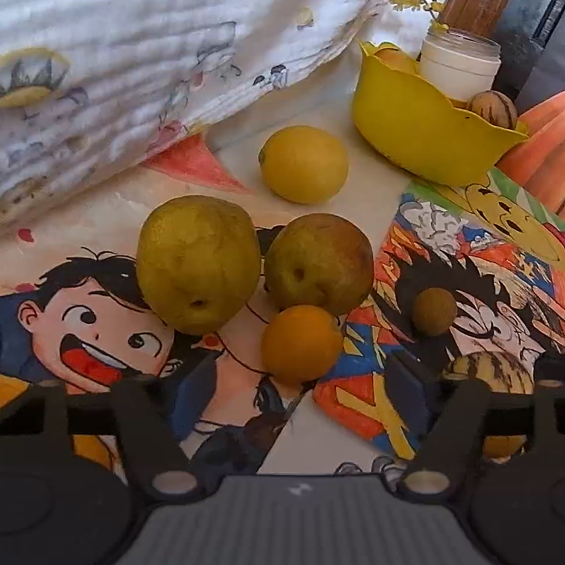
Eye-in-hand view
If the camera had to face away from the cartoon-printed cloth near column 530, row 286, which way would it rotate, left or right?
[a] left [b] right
[a]
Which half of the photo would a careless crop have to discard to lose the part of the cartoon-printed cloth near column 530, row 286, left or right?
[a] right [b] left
[a]
